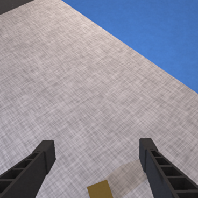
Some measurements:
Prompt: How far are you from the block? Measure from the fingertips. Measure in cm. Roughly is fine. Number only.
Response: 19

